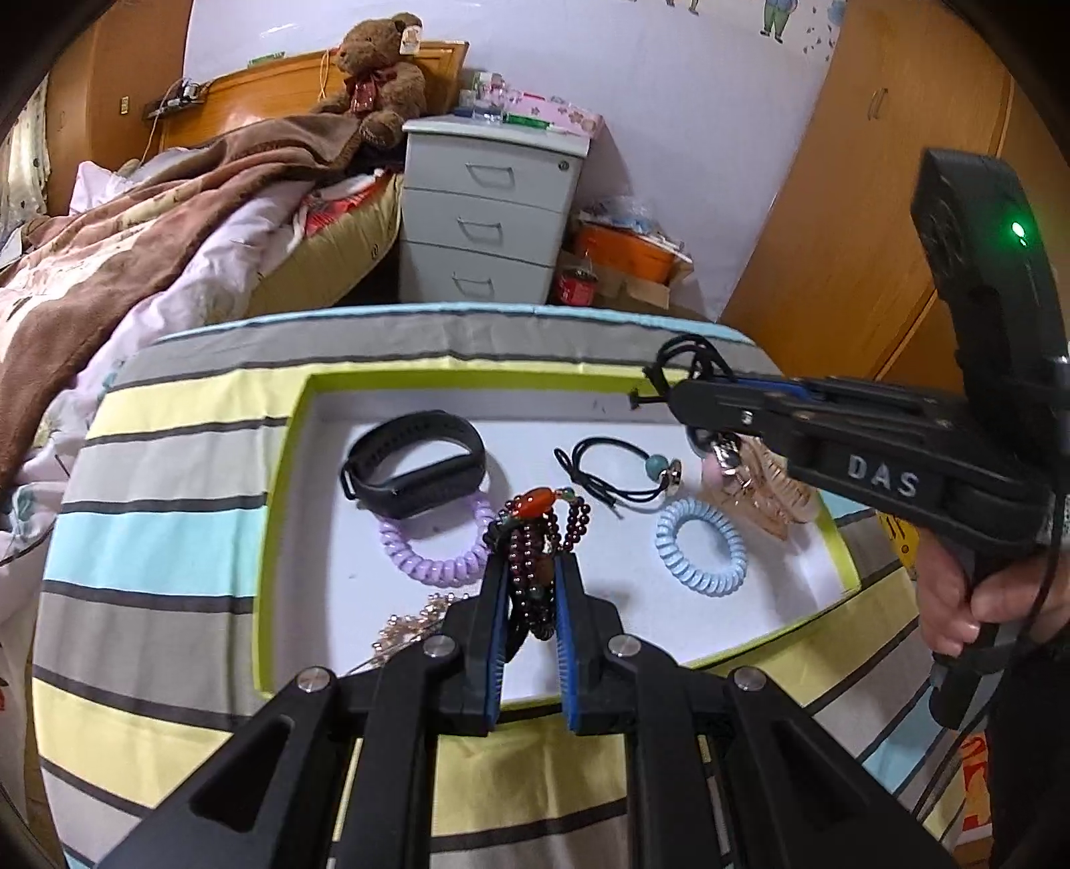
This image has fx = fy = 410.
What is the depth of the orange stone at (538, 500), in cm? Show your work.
True span ≈ 1.3 cm
Edge pixels: (514, 513), (554, 493)
Apparent span = √((554 - 514)² + (513 - 493)²) = 45 px
Distance from the camera = focal length × true span / apparent span = 410 × 1.3 / 45 = 11.8 cm
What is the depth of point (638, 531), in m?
0.197
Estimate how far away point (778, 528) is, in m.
0.196
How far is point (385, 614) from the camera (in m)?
0.148
